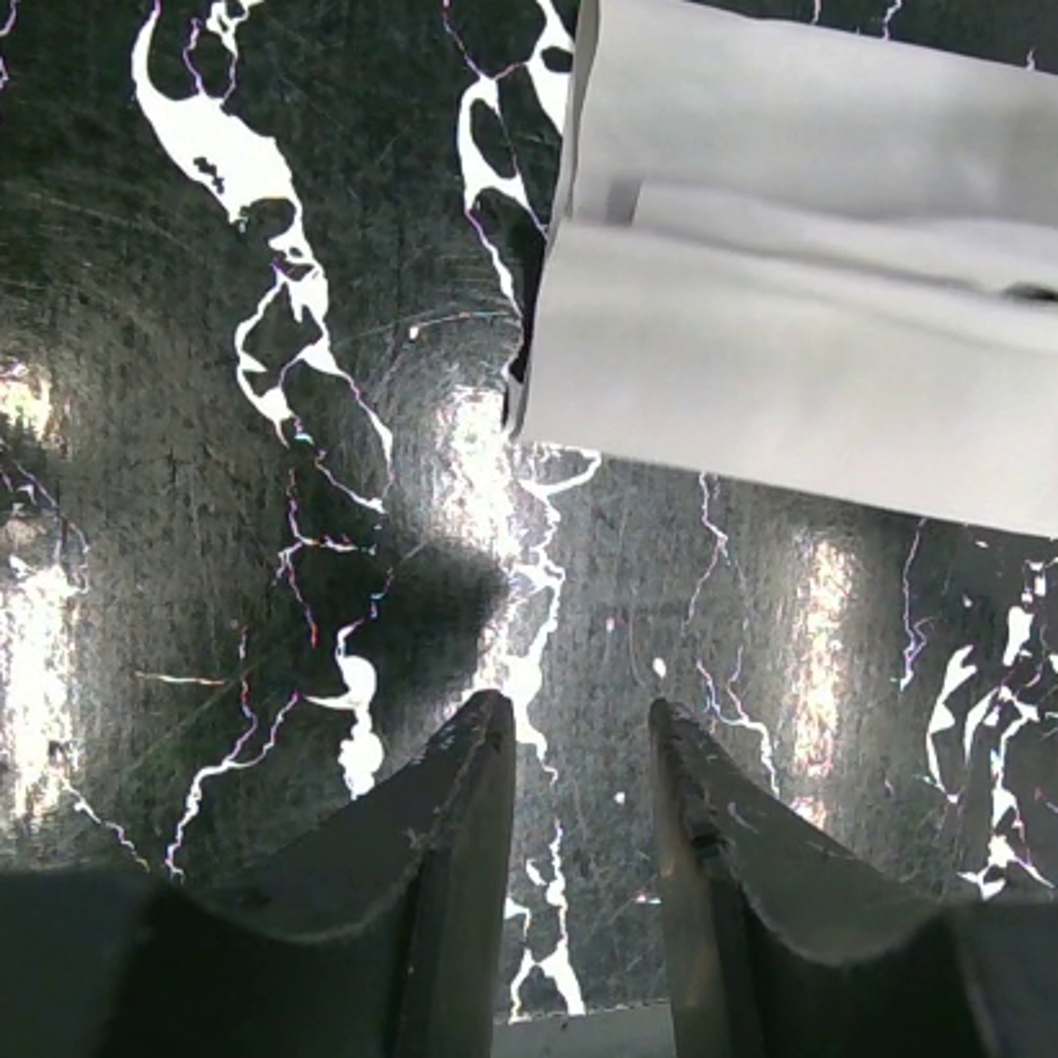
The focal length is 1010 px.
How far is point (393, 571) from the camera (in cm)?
19.6
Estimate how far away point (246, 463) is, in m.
0.183
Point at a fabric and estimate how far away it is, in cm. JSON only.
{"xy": [845, 256], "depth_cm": 20.1}
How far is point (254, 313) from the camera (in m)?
0.179
